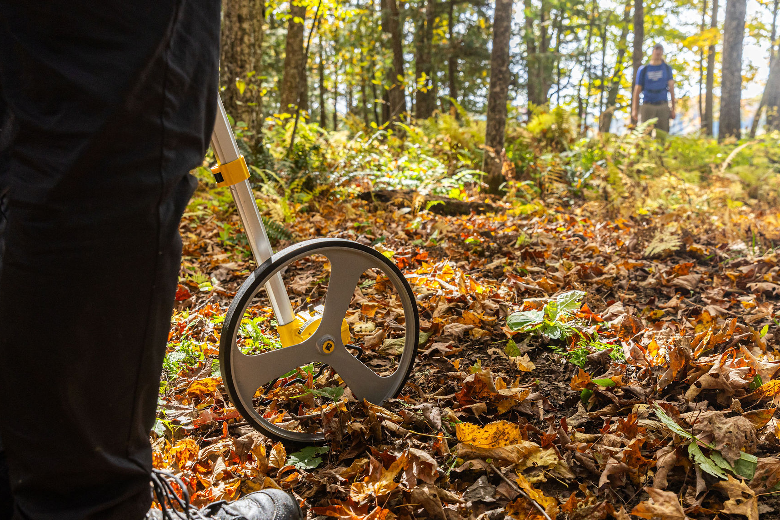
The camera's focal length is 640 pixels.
Which is more close to camera, the thin twig @ column 546, row 517 or the measuring wheel @ column 316, row 337?
Answer: Closer: the thin twig
Would you mind estimating how wide the grey wheel frame @ column 311, row 349 is, in cm? A rough figure will do.
Answer: Close to 32 centimetres.
Say the depth of the white metal shaft @ column 249, row 215. Report lengths in cm. A rough figure will do.
Answer: 88 centimetres.
Measure the straight-line distance from the black rubber tire @ column 260, row 282 to the grey wheel frame @ column 311, row 349. Report lengths in cm. A rough figure will do.
Answer: Around 13 centimetres.
